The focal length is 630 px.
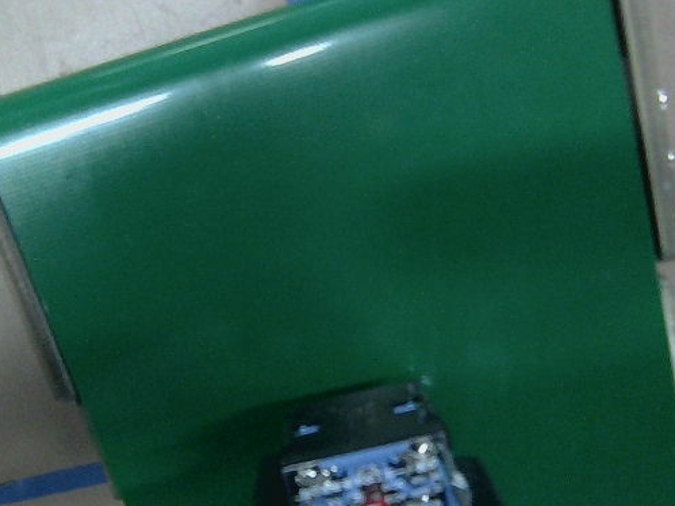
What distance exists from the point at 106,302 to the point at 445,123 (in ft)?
0.31

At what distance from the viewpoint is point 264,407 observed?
163 millimetres

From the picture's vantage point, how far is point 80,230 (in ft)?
0.51

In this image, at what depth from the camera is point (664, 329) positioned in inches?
5.94

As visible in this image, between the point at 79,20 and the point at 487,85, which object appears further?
the point at 79,20

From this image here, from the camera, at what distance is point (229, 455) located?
16.7 centimetres

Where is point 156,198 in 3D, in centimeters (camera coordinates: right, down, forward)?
(-4.4, -1.3, 15.2)

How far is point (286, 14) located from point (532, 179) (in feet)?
0.23

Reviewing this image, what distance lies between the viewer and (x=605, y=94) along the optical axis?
0.14 m

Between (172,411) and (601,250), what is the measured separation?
0.378 feet

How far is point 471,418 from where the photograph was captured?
0.16 m

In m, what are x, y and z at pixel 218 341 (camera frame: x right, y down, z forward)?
(-0.030, 0.023, 0.160)

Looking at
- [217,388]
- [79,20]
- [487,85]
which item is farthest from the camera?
[79,20]

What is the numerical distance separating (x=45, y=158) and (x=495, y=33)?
0.11m

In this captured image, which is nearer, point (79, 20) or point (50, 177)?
point (50, 177)

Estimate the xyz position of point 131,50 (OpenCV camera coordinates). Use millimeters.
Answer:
(-70, -69, 212)

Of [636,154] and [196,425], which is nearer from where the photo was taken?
[636,154]

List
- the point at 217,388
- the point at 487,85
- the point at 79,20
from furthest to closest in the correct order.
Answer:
the point at 79,20 > the point at 217,388 > the point at 487,85

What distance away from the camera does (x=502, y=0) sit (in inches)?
5.39

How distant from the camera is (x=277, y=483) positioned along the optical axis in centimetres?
13.9

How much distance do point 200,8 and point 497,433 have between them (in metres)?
0.16

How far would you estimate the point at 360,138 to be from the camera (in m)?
0.15

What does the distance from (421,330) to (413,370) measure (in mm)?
11
